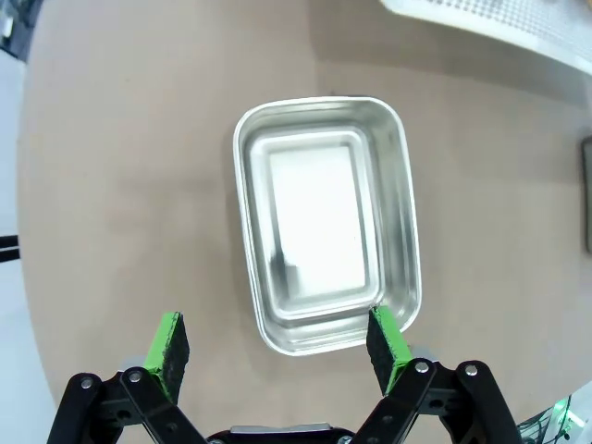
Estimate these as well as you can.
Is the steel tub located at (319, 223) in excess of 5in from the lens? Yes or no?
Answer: yes
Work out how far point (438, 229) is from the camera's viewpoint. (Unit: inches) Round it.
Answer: 12
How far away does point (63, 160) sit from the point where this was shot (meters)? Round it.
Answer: 0.26
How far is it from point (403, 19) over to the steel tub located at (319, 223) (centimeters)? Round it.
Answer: 23
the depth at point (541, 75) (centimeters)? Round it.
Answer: 30
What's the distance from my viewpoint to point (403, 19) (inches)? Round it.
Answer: 11
